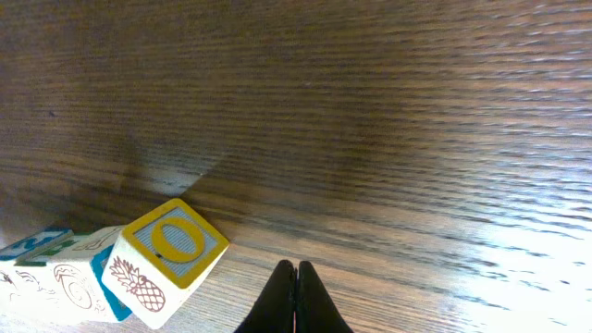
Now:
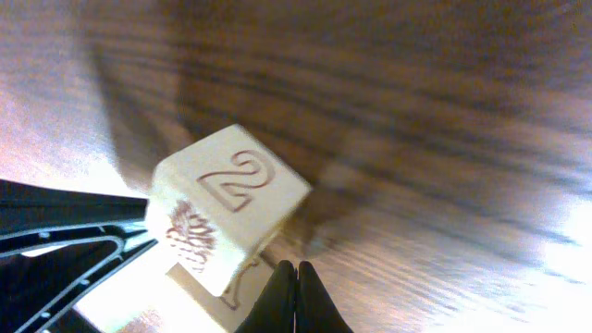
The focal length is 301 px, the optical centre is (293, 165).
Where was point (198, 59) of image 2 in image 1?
[29, 167]
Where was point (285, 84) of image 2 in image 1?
[67, 176]
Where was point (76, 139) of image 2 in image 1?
out of view
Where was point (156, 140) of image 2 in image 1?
[19, 217]
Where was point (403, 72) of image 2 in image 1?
[102, 166]
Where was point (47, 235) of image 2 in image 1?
out of view
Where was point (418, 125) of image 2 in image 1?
[115, 187]
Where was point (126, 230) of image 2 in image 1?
out of view
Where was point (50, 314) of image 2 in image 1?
out of view
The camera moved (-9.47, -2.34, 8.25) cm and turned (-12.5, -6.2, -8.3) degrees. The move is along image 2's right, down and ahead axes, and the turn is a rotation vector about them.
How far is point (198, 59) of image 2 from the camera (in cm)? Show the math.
Same point in image 1: (29, 167)
Lens distortion: small
With the camera's turn undone = (29, 167) rotated by (12.5, 6.2, 8.3) degrees = (81, 69)
Shift in x = 81 - 198 = -117 px
Pixels from centre = 81 - 293 = -212 px
Depth = (focal length * move right - pixels from centre * move ahead) / shift = (301 * (-9.47) - (-212) * 8.25) / (-117) = (-2850.47 - (-1749)) / (-117) = -1101.47 / (-117) = 9.4 cm
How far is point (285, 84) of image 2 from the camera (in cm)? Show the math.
Same point in image 1: (67, 176)
Lens distortion: small
With the camera's turn undone = (67, 176) rotated by (12.5, 6.2, 8.3) degrees = (114, 82)
Shift in x = 114 - 285 = -171 px
Pixels from centre = 114 - 293 = -179 px
Depth = (focal length * move right - pixels from centre * move ahead) / shift = (301 * (-9.47) - (-179) * 8.25) / (-171) = (-2850.47 - (-1476.75)) / (-171) = -1373.72 / (-171) = 8.0 cm
